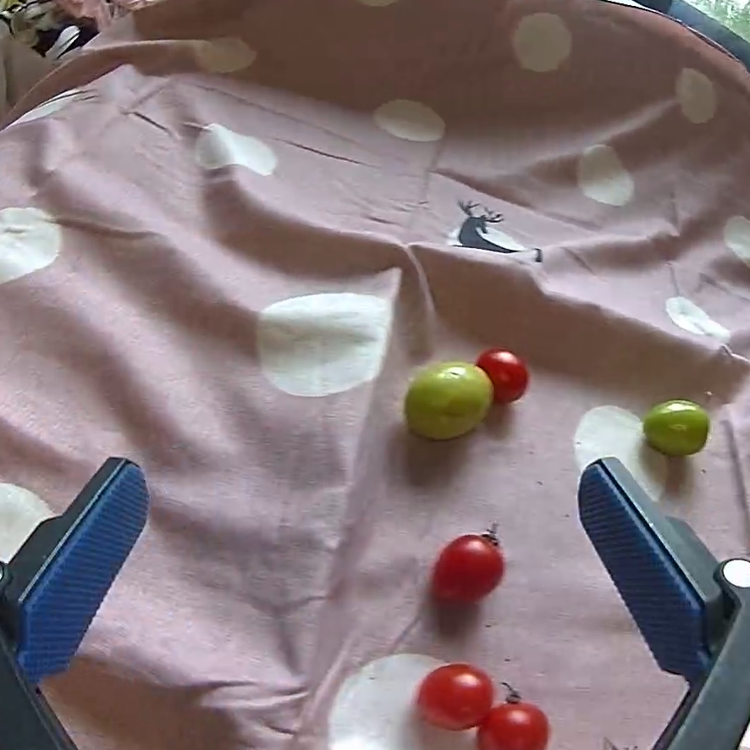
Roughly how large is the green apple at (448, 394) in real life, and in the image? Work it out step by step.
True size ~ 3.6 cm
Edges: (448, 361), (448, 438)
Apparent size = 438 - 361 = 77 px
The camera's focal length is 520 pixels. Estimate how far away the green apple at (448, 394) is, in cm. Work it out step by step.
Distance from the camera = focal length * true size / apparent size = 520 * 3.6 / 77 = 24.3 cm
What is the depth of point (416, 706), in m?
0.156
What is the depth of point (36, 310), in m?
0.227
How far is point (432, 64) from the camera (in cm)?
48.9
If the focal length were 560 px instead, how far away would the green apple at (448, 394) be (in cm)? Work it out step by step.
Distance from the camera = focal length * true size / apparent size = 560 * 3.6 / 77 = 26.2 cm
